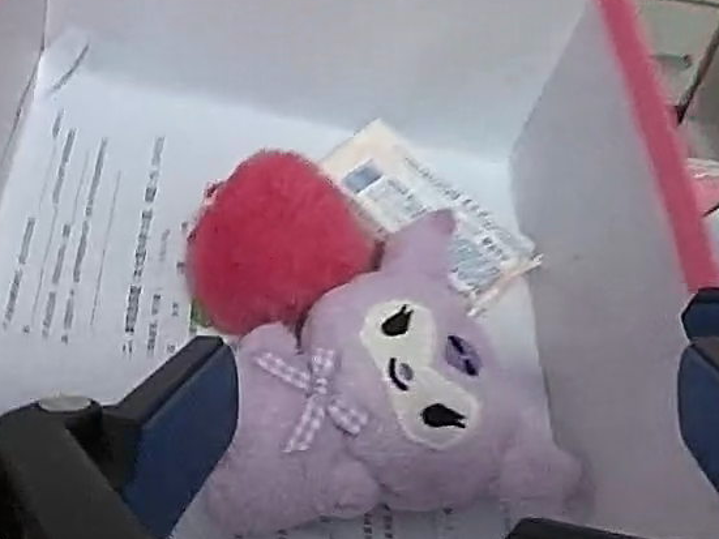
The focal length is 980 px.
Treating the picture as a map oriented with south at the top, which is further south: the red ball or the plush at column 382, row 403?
the red ball
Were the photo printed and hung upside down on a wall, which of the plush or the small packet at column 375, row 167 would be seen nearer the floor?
the small packet
